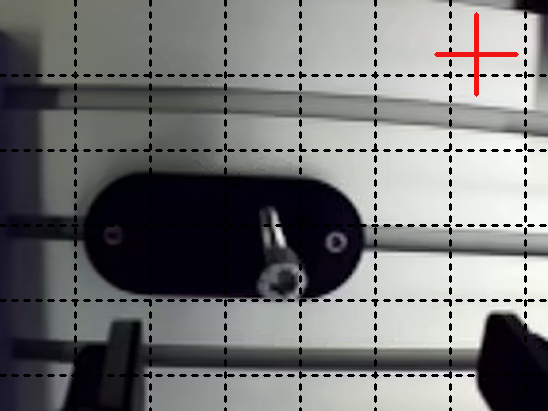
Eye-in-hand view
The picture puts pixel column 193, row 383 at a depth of 11.4 in.
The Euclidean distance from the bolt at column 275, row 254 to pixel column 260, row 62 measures 3.2 in.
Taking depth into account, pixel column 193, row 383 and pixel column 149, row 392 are 0.7 in apart.
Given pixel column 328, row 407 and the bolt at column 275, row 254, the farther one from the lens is pixel column 328, row 407.
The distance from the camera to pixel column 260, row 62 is 10.8 in.
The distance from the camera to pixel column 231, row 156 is 11.0 in.
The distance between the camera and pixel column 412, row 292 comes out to 11.6 in.
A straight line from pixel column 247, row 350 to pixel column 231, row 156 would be 3.1 in long.
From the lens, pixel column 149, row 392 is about 11.3 in away.
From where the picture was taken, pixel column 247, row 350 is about 11.6 in away.
